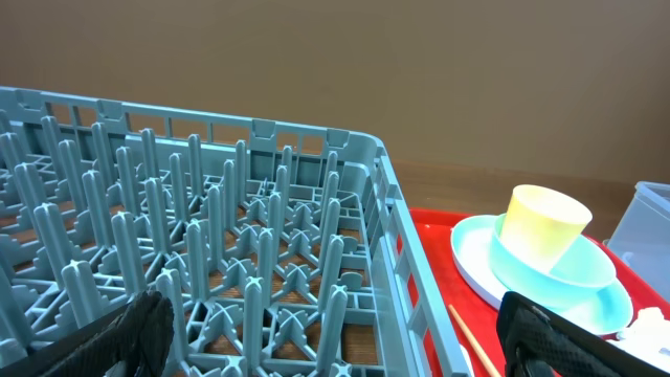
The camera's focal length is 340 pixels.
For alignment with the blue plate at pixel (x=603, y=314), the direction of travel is right.
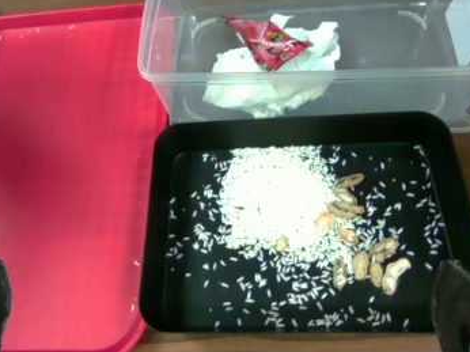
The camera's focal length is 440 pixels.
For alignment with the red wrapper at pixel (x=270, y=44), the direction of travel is right.
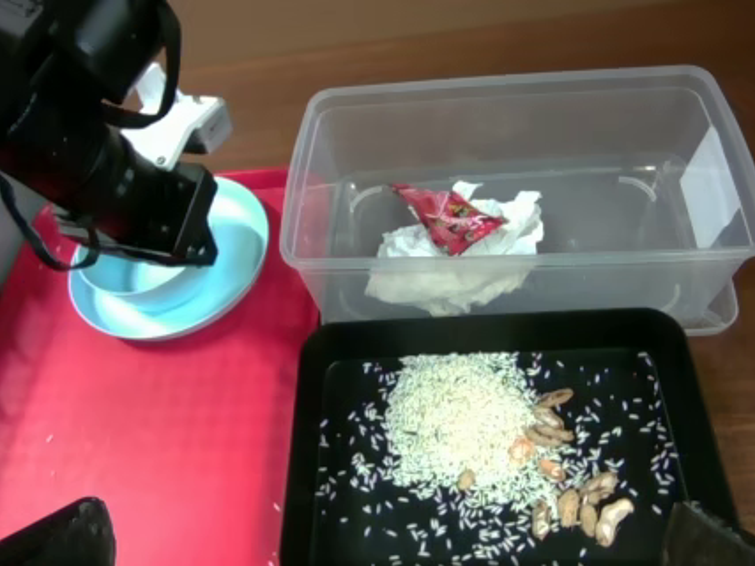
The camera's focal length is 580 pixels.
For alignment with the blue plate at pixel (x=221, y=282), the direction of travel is left.
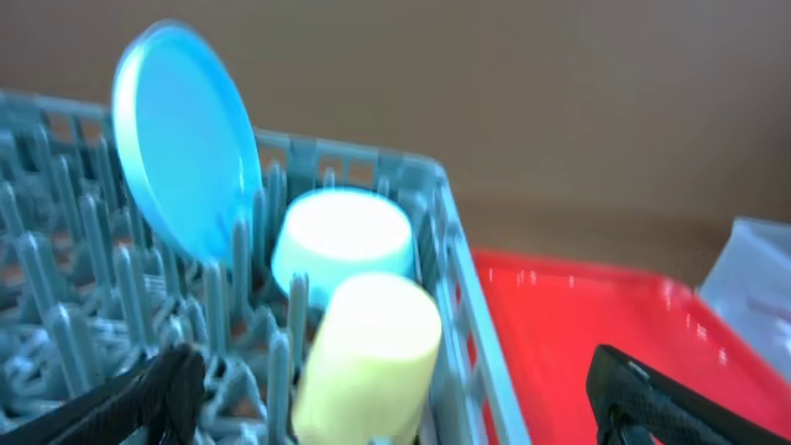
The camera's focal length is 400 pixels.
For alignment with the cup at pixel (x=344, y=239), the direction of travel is left.
